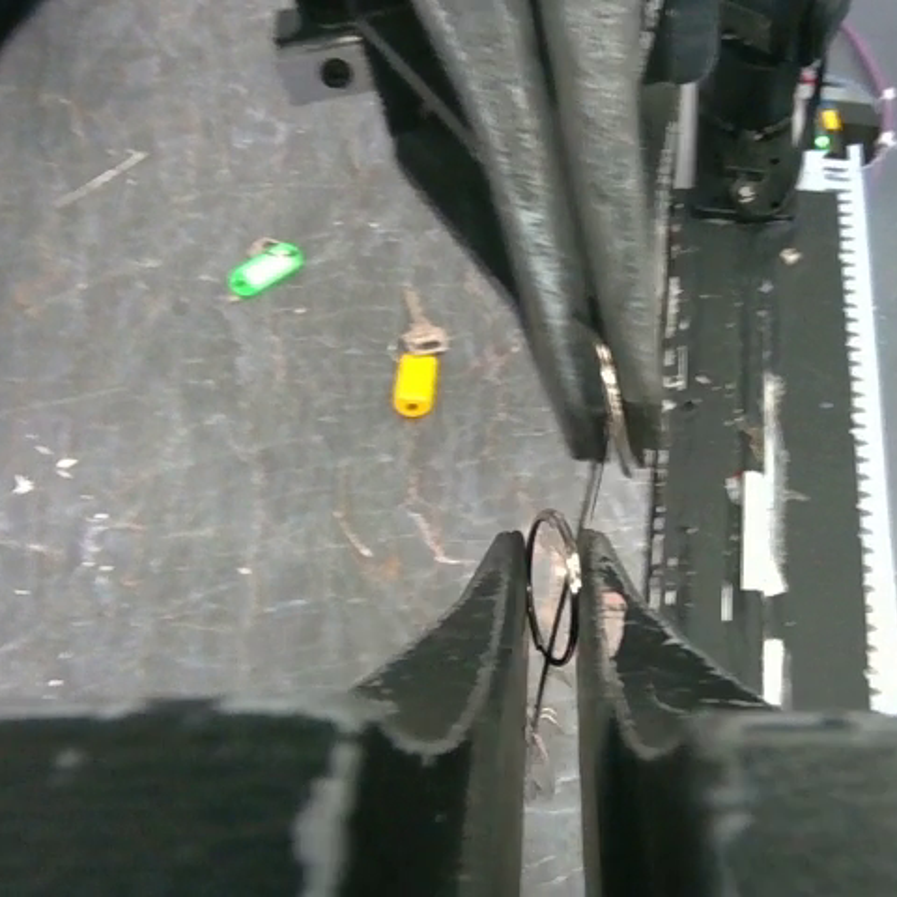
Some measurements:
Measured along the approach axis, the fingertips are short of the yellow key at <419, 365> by 26.6 cm.
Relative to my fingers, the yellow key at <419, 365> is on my left.
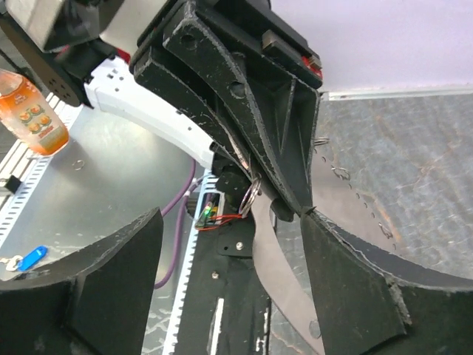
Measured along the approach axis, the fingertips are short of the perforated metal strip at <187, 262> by 11.7 cm.
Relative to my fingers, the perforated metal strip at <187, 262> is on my left.
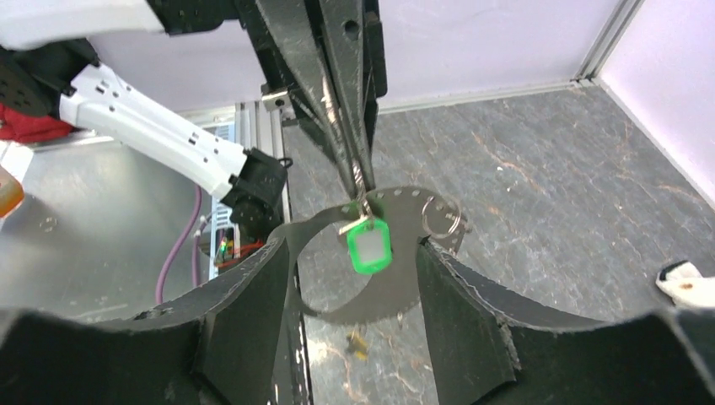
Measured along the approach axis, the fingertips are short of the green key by 1.9 cm.
